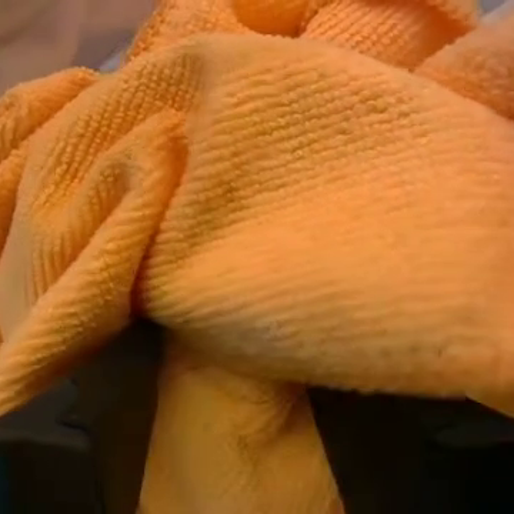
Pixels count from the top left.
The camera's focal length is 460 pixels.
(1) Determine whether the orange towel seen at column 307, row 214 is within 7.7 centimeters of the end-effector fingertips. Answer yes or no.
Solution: Yes.
